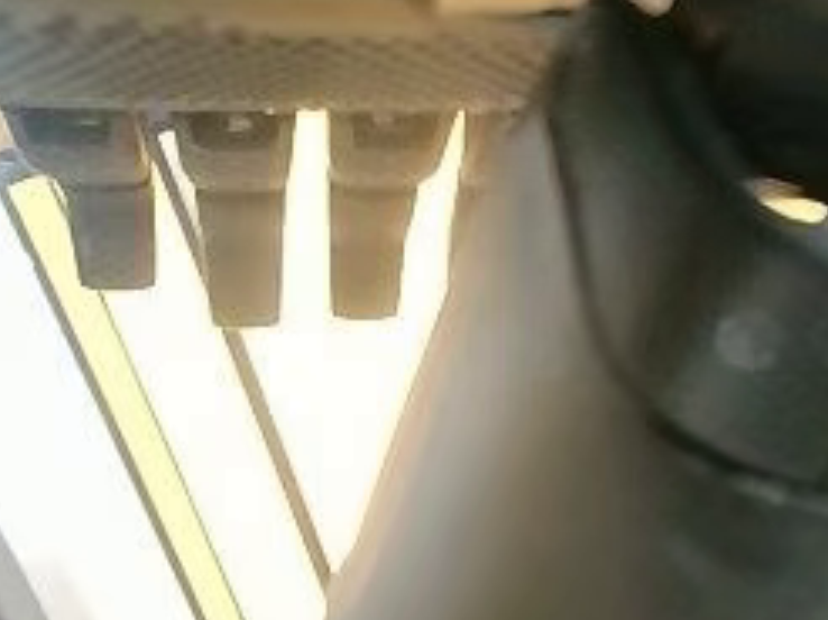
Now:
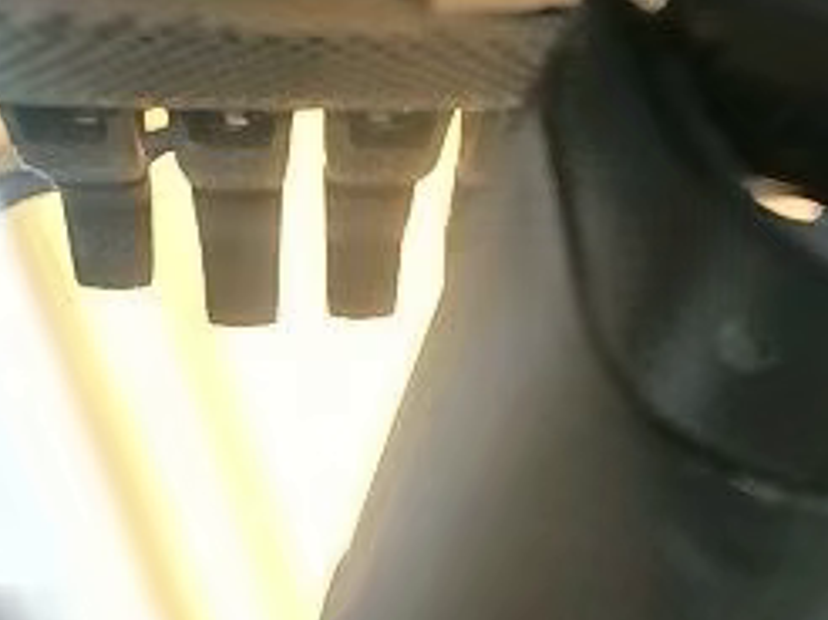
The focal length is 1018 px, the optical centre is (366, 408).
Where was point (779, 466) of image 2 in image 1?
on the gripper
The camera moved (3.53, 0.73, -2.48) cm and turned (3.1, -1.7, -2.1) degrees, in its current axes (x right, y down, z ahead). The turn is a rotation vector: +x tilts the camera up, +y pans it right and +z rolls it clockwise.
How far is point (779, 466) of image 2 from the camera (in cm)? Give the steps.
Match in image 1: it moves with the camera, so can't triangulate
Estimated depth ≈ 5.2 cm
